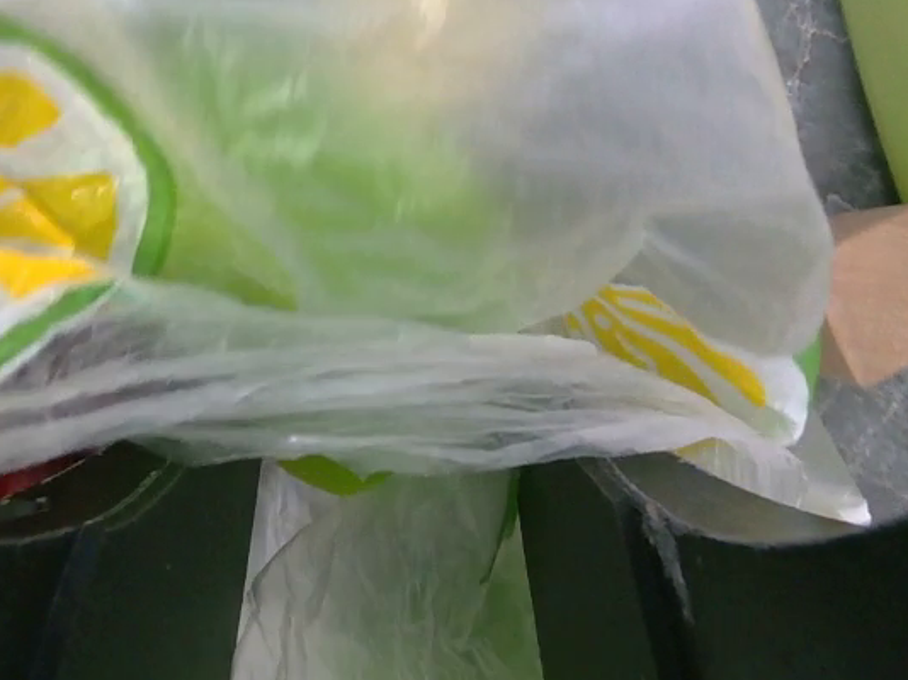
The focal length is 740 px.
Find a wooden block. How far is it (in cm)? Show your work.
Pixel: (893, 293)
Opposite edges: (878, 207), (905, 368)
Size in the image = √((905 - 878)² + (368 - 207)²) = 163 px
Physical size ≈ 3.5 cm
Distance from the camera = focal length × physical size / size in the image = 740 × 3.5 / 163 = 15.9 cm
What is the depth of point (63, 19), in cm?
8.2
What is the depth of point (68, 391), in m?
0.083
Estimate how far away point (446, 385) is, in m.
0.089
